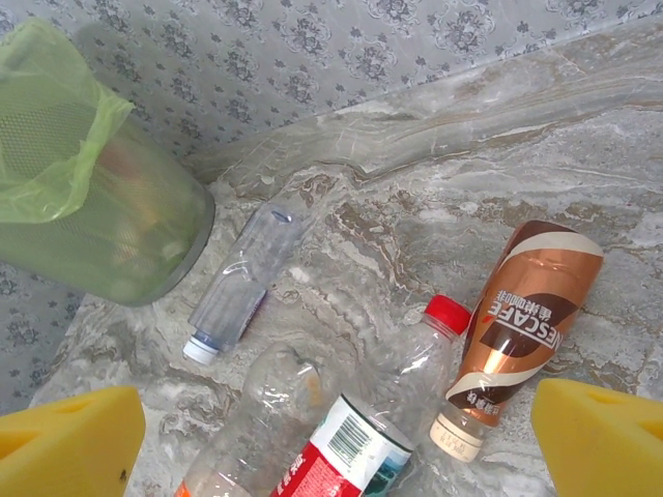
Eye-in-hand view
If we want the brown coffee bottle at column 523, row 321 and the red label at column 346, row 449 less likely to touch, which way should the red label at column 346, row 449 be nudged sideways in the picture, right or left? Left.
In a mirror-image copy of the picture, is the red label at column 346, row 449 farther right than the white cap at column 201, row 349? No.
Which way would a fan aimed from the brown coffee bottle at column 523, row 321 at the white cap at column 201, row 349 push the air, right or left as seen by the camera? Left.
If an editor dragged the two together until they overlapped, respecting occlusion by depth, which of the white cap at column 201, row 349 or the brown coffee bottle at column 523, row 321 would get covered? The white cap.
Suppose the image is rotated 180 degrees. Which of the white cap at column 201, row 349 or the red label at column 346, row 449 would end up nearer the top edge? The red label.
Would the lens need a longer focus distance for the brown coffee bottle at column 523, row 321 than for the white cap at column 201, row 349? No.
